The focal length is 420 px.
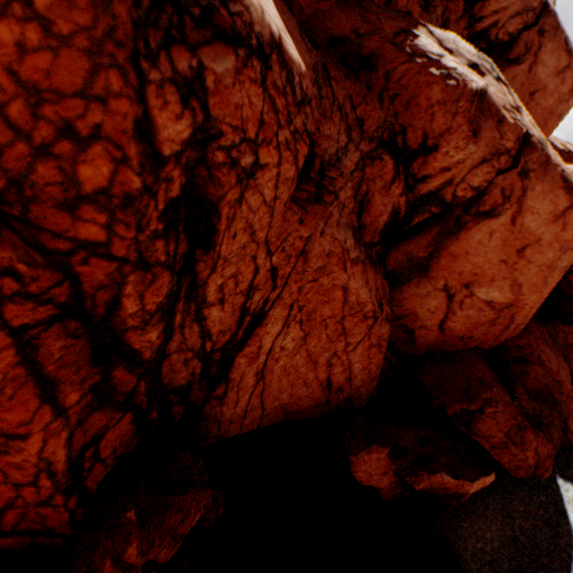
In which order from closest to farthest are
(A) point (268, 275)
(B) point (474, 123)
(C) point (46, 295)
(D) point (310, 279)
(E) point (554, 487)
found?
(C) point (46, 295) → (A) point (268, 275) → (D) point (310, 279) → (B) point (474, 123) → (E) point (554, 487)

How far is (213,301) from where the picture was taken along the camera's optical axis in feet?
32.6

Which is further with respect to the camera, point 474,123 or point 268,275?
point 474,123

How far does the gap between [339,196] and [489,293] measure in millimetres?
11450

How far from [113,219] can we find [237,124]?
9.84 feet

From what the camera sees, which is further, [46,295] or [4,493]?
[4,493]

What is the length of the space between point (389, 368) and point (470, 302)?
5.14 meters

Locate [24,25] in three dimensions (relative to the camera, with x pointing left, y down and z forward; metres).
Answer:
(3.41, -3.36, 5.44)

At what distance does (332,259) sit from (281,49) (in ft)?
20.3

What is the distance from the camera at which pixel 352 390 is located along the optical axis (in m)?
16.2

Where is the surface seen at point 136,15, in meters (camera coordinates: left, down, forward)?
(2.10, -3.77, 5.96)

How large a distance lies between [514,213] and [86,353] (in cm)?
1915

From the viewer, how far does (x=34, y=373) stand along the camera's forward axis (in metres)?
6.73

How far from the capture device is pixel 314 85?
11898mm

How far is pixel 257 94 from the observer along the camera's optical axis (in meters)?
8.25

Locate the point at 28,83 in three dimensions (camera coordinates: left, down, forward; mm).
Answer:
(3484, -2722, 5611)

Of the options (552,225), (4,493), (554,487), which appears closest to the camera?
(4,493)

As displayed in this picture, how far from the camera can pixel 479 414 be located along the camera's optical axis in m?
19.0

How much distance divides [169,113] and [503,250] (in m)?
18.1

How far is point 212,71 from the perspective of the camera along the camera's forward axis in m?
7.09

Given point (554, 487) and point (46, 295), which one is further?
point (554, 487)

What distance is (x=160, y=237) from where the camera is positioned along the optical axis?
718 centimetres

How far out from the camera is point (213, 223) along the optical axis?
8.48 metres
